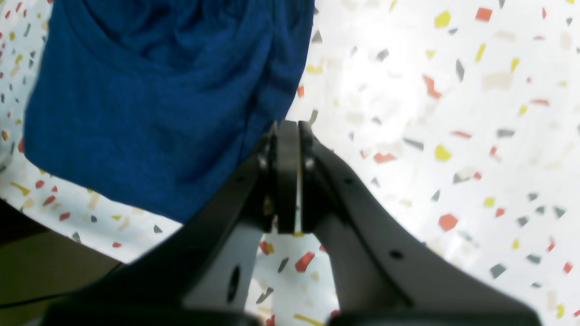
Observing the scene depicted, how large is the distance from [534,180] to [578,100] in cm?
5.8

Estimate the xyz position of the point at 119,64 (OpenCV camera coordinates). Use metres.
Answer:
(-0.144, -0.084, 0.218)

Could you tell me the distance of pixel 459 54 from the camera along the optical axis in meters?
0.173

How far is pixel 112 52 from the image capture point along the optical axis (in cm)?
21.8

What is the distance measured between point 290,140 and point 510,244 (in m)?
0.182

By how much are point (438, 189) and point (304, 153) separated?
134mm

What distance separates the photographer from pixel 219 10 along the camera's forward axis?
0.196 meters

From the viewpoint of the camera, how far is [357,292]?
6.8cm

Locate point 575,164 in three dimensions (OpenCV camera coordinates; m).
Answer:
(0.188, 0.001, 0.163)

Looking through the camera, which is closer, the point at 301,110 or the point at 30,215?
the point at 301,110

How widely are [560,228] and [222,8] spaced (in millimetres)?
285

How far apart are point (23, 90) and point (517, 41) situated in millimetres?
427

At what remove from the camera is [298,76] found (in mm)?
194

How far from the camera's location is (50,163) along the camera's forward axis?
0.235 meters

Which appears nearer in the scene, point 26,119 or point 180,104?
point 180,104

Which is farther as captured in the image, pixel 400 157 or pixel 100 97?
pixel 100 97

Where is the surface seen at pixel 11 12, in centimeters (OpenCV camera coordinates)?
(-27.7, -15.0, 25.1)

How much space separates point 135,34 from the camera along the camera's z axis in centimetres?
21.3

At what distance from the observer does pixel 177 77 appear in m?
0.201

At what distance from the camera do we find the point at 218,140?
190 millimetres

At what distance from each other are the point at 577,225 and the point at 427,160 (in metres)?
0.105
